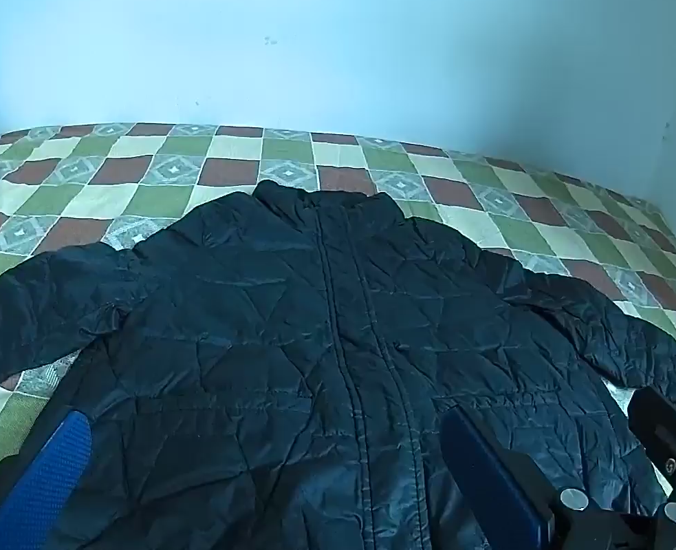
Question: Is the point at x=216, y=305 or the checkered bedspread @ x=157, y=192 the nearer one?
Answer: the point at x=216, y=305

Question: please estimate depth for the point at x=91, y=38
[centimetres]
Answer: approx. 75.9 cm

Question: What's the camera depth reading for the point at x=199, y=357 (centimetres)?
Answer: approx. 34.5 cm

